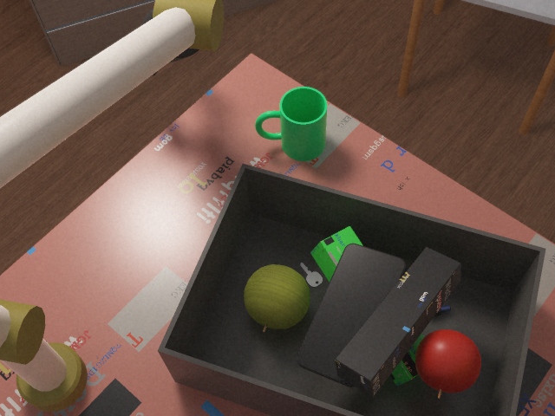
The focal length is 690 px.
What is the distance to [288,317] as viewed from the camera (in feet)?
2.74

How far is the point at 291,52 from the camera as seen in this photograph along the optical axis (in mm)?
2243

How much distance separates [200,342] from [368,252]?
0.25 m

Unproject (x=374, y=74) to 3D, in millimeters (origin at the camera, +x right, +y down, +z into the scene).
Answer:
(306, -421, 2185)

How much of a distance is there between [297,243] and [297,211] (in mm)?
51

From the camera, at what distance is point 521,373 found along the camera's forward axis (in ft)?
2.40

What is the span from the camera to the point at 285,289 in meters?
0.83

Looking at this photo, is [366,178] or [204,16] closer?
[204,16]

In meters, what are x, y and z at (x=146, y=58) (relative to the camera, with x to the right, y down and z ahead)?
(-0.129, -0.147, 0.682)

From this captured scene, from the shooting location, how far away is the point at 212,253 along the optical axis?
0.84 meters

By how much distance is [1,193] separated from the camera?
200.5cm

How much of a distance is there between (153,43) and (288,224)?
0.36m

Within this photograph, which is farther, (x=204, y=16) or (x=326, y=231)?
(x=326, y=231)

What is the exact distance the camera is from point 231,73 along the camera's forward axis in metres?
1.11

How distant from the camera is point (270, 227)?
964 millimetres

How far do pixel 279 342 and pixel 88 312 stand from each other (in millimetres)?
255

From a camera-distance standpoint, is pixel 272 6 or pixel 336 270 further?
pixel 272 6
